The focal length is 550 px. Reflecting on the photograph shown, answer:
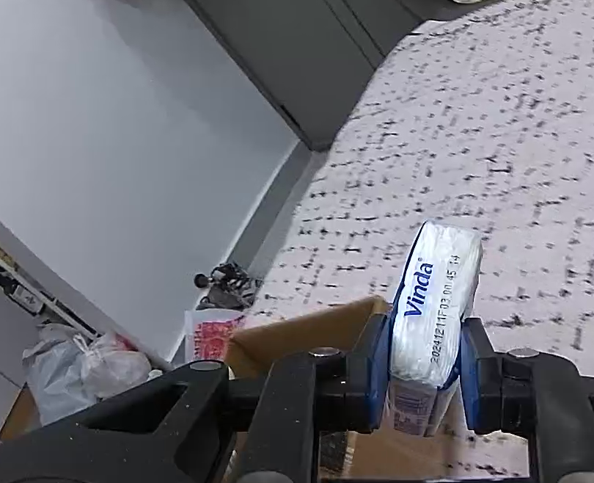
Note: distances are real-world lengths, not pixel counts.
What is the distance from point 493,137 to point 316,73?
1.216 metres

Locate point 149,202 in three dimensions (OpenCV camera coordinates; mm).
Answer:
(-423, -103, 1520)

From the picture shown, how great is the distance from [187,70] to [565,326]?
4.968 ft

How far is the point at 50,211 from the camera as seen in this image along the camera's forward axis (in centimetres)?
132.9

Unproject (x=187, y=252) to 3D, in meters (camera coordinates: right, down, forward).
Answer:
(-0.322, 0.036, 1.585)

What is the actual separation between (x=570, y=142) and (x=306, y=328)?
0.269 m

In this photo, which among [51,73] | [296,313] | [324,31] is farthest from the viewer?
[324,31]

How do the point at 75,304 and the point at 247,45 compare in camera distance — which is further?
the point at 247,45

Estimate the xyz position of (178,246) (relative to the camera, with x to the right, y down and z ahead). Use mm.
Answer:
(-346, 17, 1572)

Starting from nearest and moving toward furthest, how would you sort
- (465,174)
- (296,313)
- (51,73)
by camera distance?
(465,174), (296,313), (51,73)

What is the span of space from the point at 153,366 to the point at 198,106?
0.776 m

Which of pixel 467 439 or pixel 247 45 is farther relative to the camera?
pixel 247 45

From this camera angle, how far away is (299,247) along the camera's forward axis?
1.991 feet

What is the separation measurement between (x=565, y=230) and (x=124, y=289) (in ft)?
4.234

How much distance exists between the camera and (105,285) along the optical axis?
4.658 ft

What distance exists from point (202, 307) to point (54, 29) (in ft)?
2.817

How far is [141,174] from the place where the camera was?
1.508 m

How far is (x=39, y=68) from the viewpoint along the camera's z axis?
130.9 cm

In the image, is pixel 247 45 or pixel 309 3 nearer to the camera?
pixel 309 3

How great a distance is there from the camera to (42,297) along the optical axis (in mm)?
1531

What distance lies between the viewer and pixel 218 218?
1.667 metres

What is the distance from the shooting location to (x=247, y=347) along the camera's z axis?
1.386ft

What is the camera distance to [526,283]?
1.193 feet
